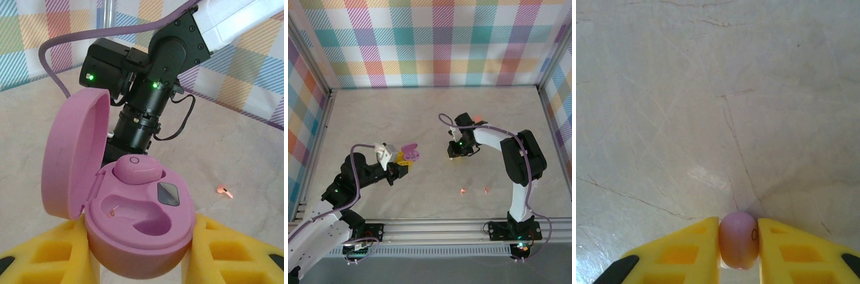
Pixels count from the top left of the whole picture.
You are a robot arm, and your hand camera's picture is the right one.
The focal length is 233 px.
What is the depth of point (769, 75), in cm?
7.7
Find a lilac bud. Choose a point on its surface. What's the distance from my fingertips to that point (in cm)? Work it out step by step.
Where the fingertips would meet: pixel (738, 230), depth ≈ 9.3 cm
Lilac bud: pixel (738, 242), depth ≈ 8.1 cm
Forward = object depth - fingertip depth = 8.1 - 9.3 = -1.2 cm
Right of the fingertips ≈ 0.0 cm
Down from the fingertips ≈ 0.0 cm
Total distance = √(forward² + right² + down²) = √((-1.2)² + 0.0² + 0.0²) = 1.2 cm
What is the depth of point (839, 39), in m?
0.067
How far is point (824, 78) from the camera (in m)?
0.071
